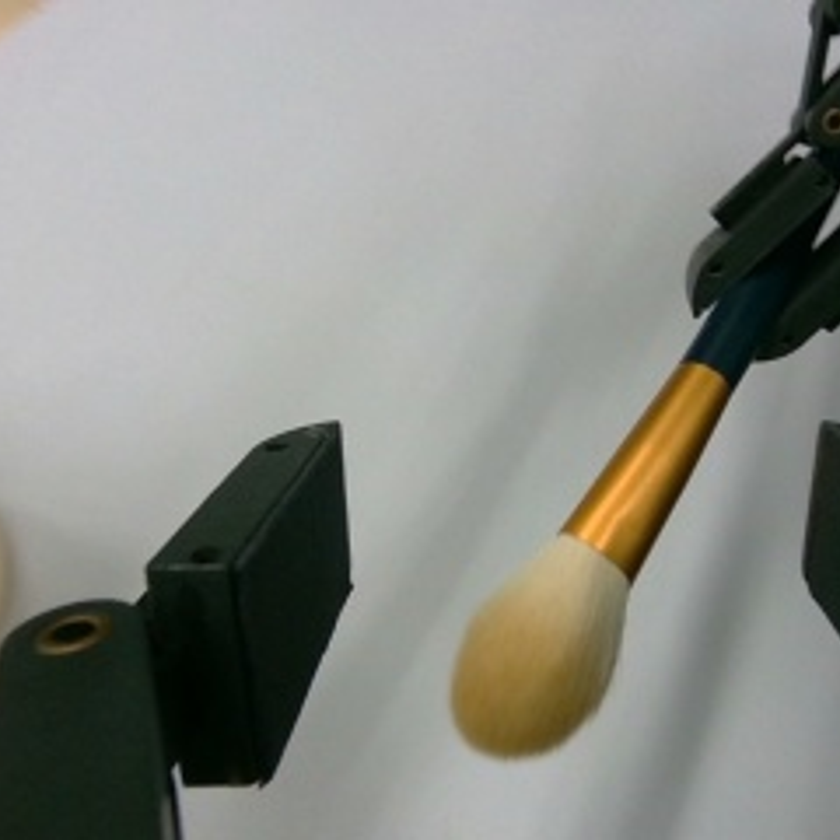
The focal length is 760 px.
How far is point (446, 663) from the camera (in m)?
0.218
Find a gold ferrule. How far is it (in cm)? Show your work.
Location: (617, 519)
Endpoints: (626, 442), (683, 482)
Apparent span = sqrt((683 - 626)^2 + (482 - 442)^2) = 70 px
Actual span ≈ 1.3 cm
Depth = focal length * actual span / apparent span = 760 * 1.3 / 70 = 14.1 cm
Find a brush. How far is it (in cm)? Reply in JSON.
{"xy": [540, 645], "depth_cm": 11.7}
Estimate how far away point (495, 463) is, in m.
0.254
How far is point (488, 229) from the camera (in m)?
0.314
